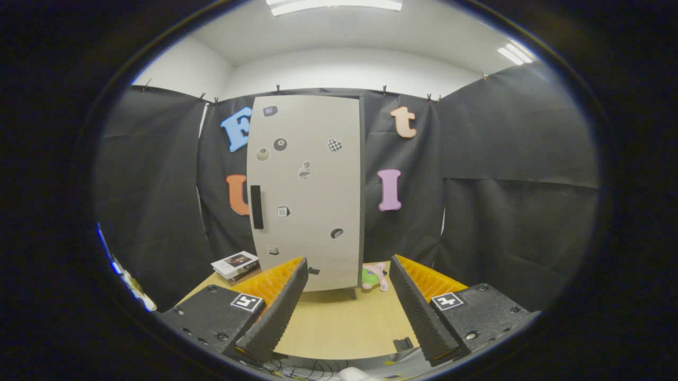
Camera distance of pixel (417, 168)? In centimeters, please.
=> ~113.2 centimeters
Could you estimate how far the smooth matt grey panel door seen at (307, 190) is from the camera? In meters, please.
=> ~0.456 meters
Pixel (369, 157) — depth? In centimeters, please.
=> ~110.1 centimeters
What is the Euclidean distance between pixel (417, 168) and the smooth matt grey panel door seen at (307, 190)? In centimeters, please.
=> ~93.7 centimeters
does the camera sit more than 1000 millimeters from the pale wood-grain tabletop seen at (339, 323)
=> No
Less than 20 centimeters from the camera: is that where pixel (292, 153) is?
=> No
